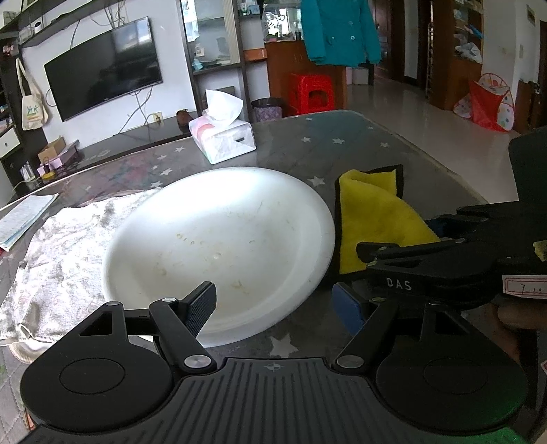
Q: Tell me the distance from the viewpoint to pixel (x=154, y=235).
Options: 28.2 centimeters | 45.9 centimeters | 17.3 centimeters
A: 28.2 centimeters
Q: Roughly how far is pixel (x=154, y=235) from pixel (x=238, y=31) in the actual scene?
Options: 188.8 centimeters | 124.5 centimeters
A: 188.8 centimeters
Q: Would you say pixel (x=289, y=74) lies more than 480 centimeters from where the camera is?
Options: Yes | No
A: No
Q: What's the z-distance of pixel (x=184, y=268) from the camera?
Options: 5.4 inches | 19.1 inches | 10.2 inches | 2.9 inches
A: 10.2 inches
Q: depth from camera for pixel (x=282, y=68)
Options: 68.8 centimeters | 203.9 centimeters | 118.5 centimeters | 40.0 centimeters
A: 203.9 centimeters
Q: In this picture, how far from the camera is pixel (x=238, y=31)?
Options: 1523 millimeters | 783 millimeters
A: 1523 millimeters
